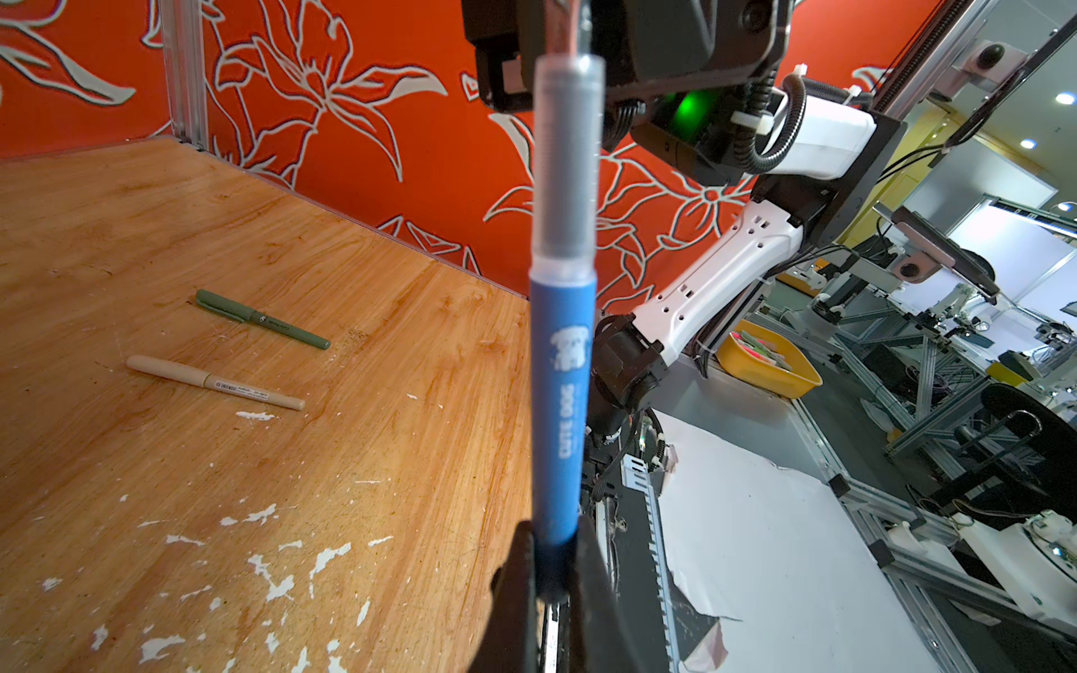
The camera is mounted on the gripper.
Which way should the wrist shift in the image, left or right, to go from hovering above the blue pen seen at (570, 75) to hovering above the beige pen seen at (170, 370)? left
Suppose the beige pen seen at (170, 370) were placed in the blue pen seen at (570, 75)'s spot. Would it appear larger in the camera image than it does now? yes
If the camera were centred on the beige pen seen at (170, 370) and should pan to centre the blue pen seen at (570, 75), which pan direction would be an error, right or left? left
If a depth cutoff kept only the closer of the beige pen seen at (170, 370) and the blue pen seen at (570, 75), would the beige pen seen at (170, 370) be kept? no
